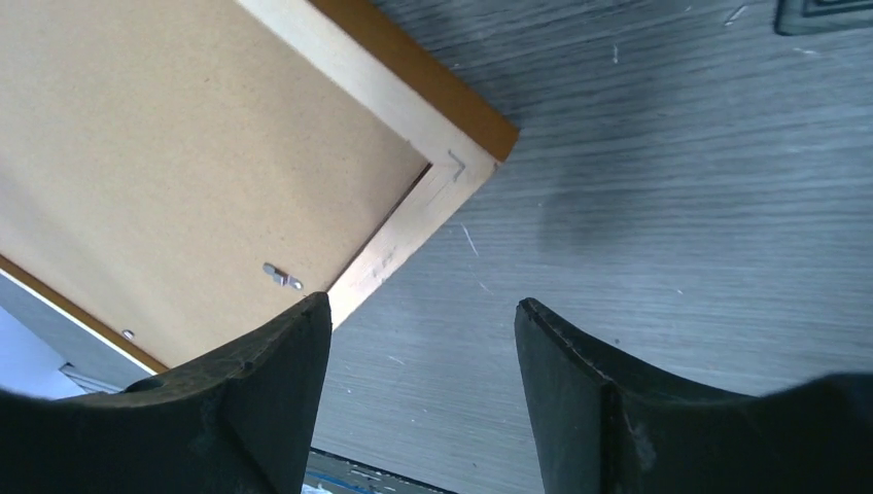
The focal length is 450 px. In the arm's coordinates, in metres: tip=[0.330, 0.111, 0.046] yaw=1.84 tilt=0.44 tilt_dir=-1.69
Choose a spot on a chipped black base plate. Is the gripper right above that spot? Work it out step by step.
Chipped black base plate: at (795, 25)
Going straight down, the gripper lands at: (462, 241)
Gap right in the image ~ 0.073 m
Gap up in the image ~ 0.088 m
Image right, in the arm's axes = (cos(yaw), sin(yaw)) = (cos(1.84), sin(1.84)) = (-0.266, 0.964)
Image up, in the arm's axes = (-sin(yaw), cos(yaw)) = (-0.964, -0.266)
Move = gap right * image right + gap up * image up = 0.073 * (-0.266, 0.964) + 0.088 * (-0.964, -0.266) = (-0.104, 0.047) m
Goal = tip + move = (0.330, 0.111) + (-0.104, 0.047) = (0.226, 0.158) m
Distance to move = sqrt((-0.104)**2 + 0.047**2) = 0.114 m
Lined up (within 0.02 m)? 0.114 >= 0.02, so no
